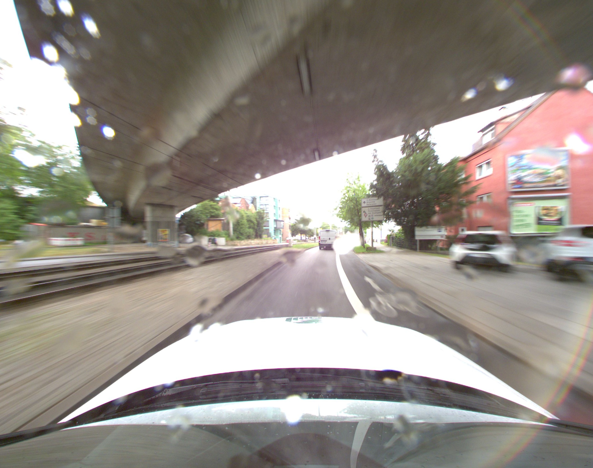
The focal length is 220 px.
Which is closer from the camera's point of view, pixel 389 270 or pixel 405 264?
pixel 389 270

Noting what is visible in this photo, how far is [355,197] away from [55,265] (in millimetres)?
23059

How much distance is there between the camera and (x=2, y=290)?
6393mm

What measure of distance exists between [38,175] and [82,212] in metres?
12.9

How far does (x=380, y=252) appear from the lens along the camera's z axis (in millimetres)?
17875

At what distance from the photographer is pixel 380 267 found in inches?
367

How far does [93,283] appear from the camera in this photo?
6.76 m

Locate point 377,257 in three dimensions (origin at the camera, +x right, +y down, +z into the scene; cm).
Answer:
(484, 154, 1402)

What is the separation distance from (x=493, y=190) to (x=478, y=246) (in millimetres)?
14599

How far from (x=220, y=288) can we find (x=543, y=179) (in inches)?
916

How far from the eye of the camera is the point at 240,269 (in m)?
9.07

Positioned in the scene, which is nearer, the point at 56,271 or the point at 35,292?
the point at 35,292

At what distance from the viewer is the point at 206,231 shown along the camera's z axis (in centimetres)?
4915

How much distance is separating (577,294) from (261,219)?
58.7m

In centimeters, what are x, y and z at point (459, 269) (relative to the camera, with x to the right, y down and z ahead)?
(599, 137, 837)

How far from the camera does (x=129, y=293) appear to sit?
18.3 feet

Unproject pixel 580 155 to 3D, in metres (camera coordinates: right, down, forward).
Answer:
(20.36, -5.55, 16.12)

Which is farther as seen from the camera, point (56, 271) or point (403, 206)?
point (403, 206)

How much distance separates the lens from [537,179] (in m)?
16.5

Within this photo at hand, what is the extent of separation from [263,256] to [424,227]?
1304 cm

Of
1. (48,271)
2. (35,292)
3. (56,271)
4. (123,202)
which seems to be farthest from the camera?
(123,202)

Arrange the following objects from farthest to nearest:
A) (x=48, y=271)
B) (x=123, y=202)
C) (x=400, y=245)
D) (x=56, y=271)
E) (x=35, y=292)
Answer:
(x=123, y=202), (x=400, y=245), (x=48, y=271), (x=56, y=271), (x=35, y=292)

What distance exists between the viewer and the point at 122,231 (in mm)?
38960
